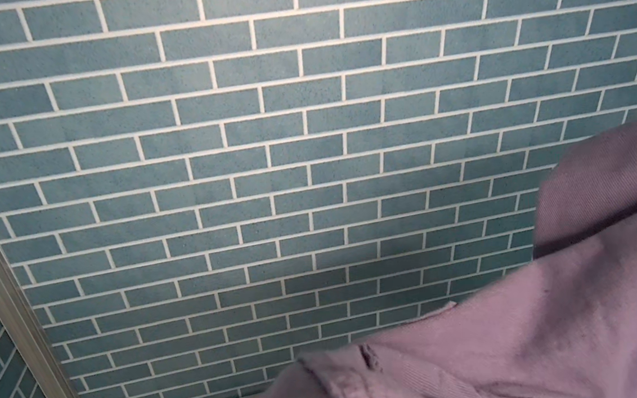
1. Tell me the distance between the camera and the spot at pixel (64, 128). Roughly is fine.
50cm
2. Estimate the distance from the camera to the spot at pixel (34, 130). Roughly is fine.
50cm
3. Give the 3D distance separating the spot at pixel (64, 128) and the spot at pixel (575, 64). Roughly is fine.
80cm
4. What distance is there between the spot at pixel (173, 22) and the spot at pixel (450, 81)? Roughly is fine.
42cm
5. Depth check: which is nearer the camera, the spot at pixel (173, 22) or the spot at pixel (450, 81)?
the spot at pixel (173, 22)
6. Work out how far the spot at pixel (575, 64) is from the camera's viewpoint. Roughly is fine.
67cm
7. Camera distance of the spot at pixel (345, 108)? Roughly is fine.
59cm
